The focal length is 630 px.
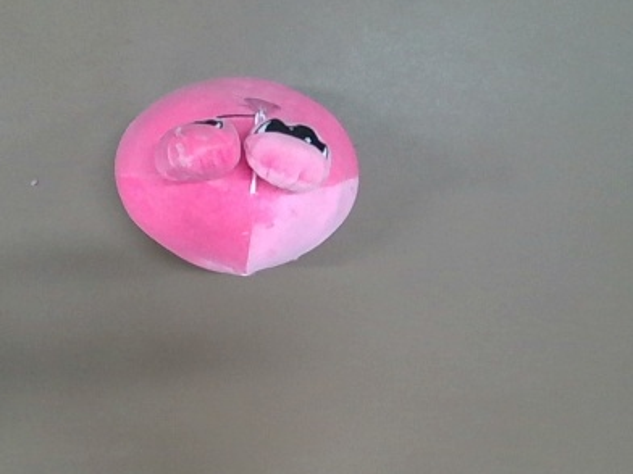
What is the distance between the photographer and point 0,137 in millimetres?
552

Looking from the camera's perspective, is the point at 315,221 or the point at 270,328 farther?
the point at 270,328

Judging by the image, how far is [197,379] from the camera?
0.598 m

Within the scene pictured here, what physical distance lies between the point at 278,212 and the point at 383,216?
0.173m

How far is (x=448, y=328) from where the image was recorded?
0.606m

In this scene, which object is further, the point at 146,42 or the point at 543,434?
the point at 543,434

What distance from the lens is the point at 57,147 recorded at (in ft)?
1.827

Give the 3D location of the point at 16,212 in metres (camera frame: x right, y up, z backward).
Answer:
(-0.279, 0.024, -0.563)

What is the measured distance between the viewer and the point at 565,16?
1.871ft

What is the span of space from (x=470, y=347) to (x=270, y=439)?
0.216 meters

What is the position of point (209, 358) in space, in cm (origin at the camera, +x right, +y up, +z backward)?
(-10.5, -11.9, -59.6)

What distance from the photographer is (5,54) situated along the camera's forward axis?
0.542 metres

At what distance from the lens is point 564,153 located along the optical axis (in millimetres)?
588

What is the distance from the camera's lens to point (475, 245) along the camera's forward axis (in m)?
0.596

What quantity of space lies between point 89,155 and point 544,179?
41.4 centimetres

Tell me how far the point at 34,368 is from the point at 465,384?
0.424m

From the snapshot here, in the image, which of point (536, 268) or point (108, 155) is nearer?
point (108, 155)

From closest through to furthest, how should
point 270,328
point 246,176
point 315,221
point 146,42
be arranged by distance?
1. point 246,176
2. point 315,221
3. point 146,42
4. point 270,328

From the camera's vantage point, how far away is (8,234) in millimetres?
565

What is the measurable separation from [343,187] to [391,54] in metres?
0.153

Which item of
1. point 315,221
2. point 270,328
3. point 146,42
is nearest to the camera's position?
point 315,221

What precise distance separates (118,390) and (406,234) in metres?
0.317

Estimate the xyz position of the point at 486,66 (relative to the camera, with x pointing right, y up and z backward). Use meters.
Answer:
(0.147, 0.148, -0.572)
